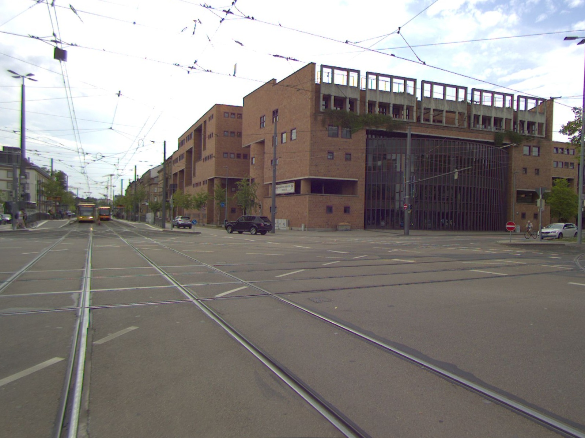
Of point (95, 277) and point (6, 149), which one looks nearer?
point (95, 277)

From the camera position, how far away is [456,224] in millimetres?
46964

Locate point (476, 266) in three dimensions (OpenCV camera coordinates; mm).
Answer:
(6095, 1529, 11646)

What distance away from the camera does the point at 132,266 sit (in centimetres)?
1052

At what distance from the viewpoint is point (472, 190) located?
48.0m

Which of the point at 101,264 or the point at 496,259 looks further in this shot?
the point at 496,259

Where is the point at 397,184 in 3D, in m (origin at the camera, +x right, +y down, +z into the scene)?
(13.79, -4.38, 46.46)

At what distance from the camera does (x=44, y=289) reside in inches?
283

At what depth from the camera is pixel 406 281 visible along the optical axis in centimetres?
859

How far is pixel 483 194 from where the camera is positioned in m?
49.1

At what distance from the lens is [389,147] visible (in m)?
46.5

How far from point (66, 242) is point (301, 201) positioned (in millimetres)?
30549

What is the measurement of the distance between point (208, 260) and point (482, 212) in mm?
47372

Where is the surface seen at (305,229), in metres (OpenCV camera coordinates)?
(1.51, 1.21, 41.86)

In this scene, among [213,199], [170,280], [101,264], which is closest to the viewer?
[170,280]

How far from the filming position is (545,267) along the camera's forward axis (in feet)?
37.5

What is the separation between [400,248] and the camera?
707 inches

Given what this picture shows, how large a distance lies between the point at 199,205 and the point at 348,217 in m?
30.0

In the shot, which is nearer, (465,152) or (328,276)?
(328,276)

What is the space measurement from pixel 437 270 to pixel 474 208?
142 ft

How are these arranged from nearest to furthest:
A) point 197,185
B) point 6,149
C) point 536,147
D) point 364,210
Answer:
point 6,149 < point 364,210 < point 536,147 < point 197,185

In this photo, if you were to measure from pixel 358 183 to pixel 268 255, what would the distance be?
34816 mm

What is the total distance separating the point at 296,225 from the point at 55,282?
39155mm
